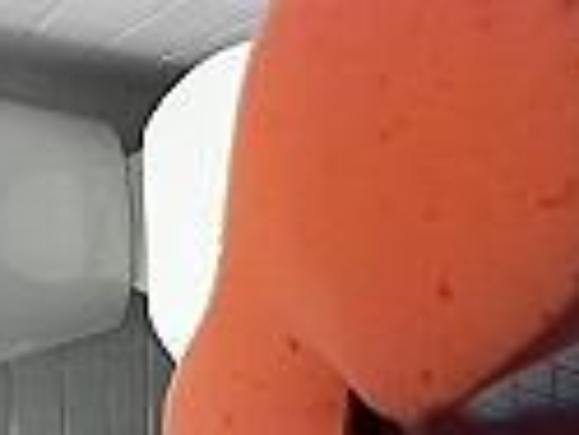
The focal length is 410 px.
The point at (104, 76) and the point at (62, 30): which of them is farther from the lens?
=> point at (104, 76)
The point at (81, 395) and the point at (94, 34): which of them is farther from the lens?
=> point at (81, 395)
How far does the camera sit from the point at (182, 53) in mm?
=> 593
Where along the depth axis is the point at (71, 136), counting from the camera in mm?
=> 601
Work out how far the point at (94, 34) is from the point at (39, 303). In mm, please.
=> 362
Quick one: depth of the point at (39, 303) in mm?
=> 564
